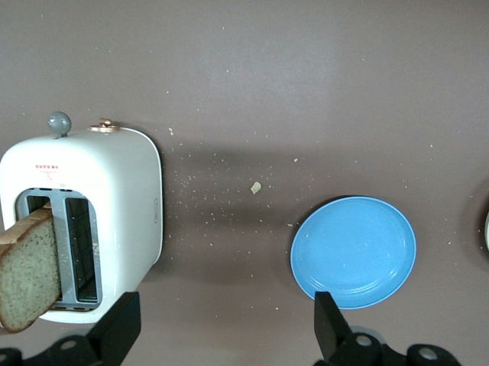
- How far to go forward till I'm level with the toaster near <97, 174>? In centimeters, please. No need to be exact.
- 15 cm
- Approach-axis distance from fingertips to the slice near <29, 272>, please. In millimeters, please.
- 126 mm
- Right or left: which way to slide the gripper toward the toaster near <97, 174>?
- left
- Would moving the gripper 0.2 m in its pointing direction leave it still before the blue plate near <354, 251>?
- yes
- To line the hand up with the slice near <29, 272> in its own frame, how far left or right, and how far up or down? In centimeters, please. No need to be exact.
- 21 cm to the left and 4 cm down
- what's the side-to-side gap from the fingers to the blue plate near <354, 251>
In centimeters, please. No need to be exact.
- 19 cm to the right
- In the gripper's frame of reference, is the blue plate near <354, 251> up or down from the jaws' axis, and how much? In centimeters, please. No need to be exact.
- 7 cm down
